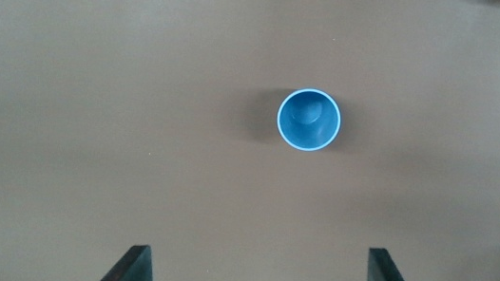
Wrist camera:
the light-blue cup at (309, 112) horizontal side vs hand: right
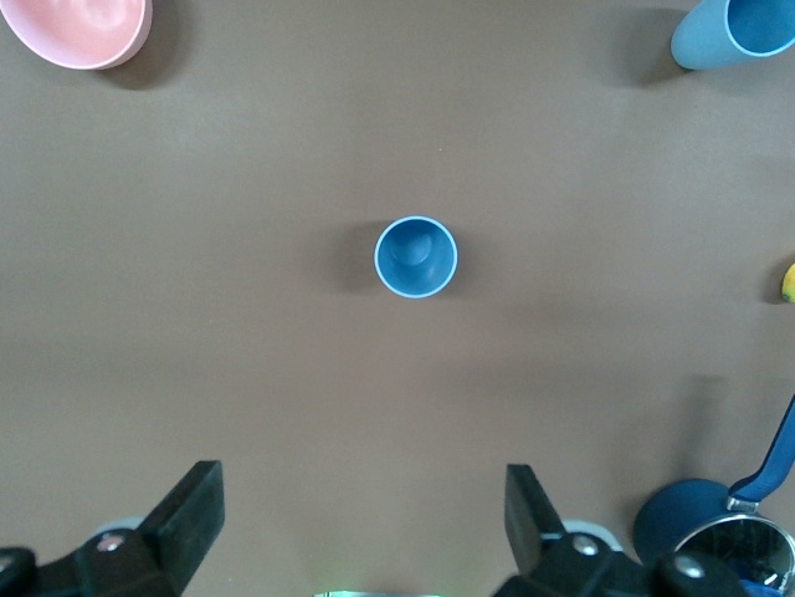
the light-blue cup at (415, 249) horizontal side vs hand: right
